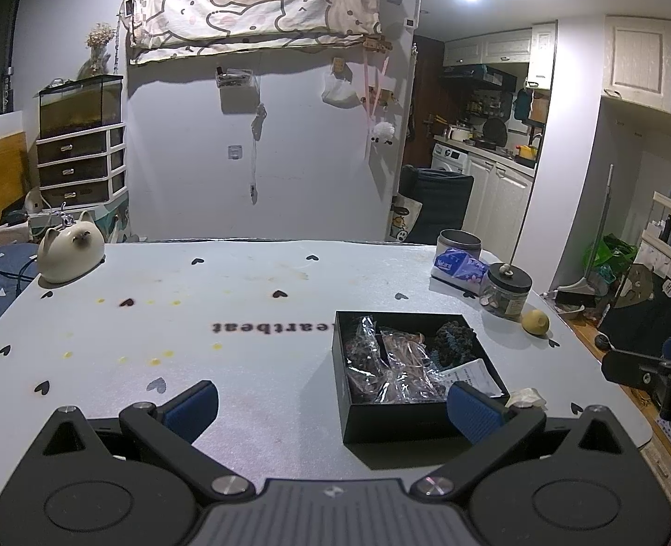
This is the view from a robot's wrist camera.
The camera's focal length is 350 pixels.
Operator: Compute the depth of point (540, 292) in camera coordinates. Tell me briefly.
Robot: Close to 6.1 ft.
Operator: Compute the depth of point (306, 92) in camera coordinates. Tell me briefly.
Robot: Close to 4.0 ft.
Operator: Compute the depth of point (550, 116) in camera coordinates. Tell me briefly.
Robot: Close to 5.4 ft.
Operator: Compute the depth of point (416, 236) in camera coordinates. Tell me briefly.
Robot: Close to 5.3 ft.
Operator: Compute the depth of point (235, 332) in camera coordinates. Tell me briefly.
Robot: Close to 1.7 ft.
